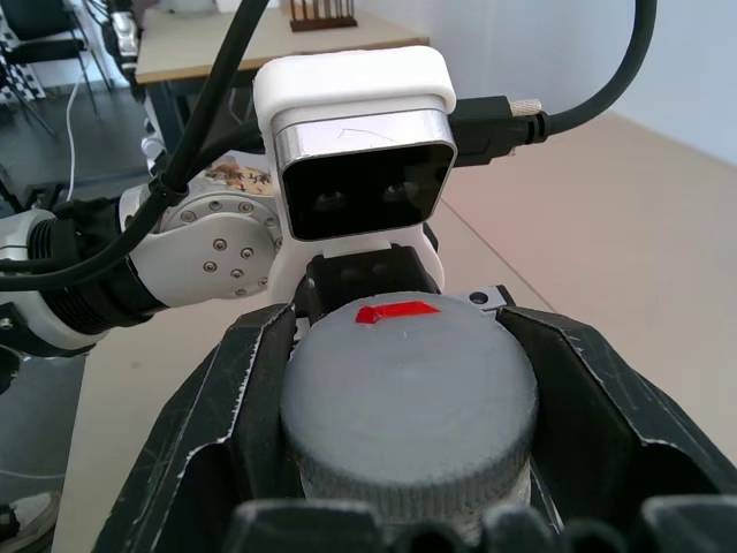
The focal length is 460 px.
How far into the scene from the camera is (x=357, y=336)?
0.305 ft

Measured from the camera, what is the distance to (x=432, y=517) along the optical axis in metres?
0.069

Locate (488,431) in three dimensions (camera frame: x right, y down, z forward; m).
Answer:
(0.020, 0.025, 0.073)

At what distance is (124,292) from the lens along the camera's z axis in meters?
0.203

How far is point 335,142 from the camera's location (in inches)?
3.94

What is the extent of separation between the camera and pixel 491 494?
0.072m

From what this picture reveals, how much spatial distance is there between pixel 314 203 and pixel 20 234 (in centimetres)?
16.1

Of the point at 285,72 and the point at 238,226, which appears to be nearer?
the point at 285,72

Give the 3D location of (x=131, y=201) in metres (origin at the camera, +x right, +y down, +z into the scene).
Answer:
(-0.104, -0.034, 0.203)

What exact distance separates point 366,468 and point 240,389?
23 mm

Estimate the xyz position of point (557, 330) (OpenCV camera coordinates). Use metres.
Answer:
(0.033, 0.009, 0.077)

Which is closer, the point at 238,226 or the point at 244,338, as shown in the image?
the point at 244,338

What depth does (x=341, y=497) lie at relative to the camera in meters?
0.071

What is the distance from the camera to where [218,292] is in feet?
0.692

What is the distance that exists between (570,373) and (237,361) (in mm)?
52

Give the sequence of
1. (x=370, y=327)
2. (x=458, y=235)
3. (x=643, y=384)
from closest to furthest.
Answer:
1. (x=643, y=384)
2. (x=370, y=327)
3. (x=458, y=235)

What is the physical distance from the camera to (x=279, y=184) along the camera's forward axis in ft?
0.373

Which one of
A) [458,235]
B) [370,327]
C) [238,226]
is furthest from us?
[458,235]

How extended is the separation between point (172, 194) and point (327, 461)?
101 millimetres

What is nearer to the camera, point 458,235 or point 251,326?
point 251,326

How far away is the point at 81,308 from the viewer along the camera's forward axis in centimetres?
20.4

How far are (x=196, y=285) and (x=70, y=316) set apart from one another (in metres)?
0.059

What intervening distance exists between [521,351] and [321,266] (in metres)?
0.074
